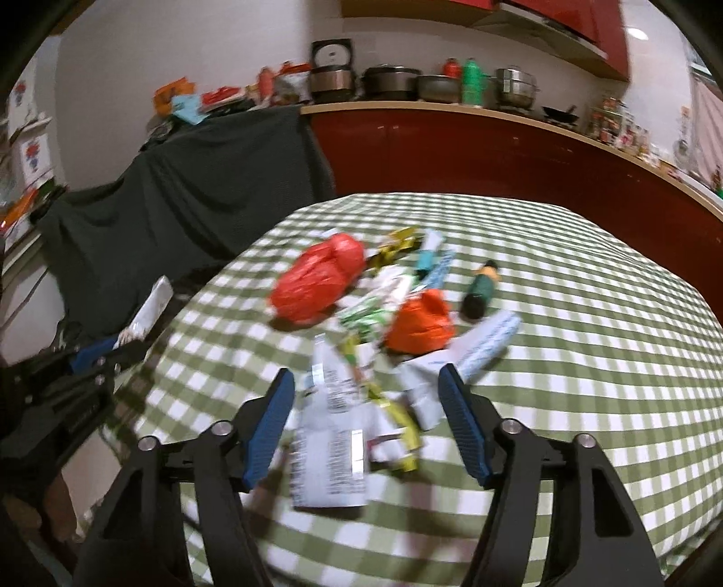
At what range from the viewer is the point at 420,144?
3.829ft

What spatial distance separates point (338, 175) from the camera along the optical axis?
1243 mm

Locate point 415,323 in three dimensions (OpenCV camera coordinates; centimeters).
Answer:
(3.0, 1.2, 16.7)

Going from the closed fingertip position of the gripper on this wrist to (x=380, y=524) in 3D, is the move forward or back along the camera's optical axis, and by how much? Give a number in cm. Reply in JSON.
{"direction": "back", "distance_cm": 2.5}

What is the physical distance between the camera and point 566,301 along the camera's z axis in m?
0.228

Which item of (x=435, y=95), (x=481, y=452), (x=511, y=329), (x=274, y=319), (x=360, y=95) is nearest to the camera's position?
(x=481, y=452)

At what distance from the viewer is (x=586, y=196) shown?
1311 millimetres

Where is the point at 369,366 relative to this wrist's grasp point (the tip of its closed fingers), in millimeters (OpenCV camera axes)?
(1, 6, 55)

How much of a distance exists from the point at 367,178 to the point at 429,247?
1.136 metres

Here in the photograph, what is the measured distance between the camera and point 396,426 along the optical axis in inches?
5.05

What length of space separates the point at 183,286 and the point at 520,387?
1.741 ft

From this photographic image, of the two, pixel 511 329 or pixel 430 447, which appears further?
pixel 511 329

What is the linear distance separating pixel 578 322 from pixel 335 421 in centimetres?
23.1

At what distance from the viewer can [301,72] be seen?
99.6 cm

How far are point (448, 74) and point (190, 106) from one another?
1546 millimetres

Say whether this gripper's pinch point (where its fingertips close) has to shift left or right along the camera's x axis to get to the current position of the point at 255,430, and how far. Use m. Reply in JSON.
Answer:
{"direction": "left", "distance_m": 0.035}

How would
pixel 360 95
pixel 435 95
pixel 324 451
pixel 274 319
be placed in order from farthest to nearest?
pixel 360 95 → pixel 435 95 → pixel 274 319 → pixel 324 451

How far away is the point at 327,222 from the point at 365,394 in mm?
278

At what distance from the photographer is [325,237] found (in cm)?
32.3

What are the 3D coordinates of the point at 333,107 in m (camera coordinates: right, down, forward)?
(-0.147, -0.884, 1.020)

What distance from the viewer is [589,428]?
0.418 ft

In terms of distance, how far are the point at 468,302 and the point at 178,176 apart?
1.536 metres

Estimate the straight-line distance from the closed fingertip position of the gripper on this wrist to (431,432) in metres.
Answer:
0.054

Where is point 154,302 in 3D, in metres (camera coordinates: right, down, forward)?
(-0.166, -0.001, 0.172)

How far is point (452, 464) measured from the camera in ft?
0.421

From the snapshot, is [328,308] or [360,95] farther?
[360,95]

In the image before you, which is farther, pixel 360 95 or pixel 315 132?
pixel 360 95
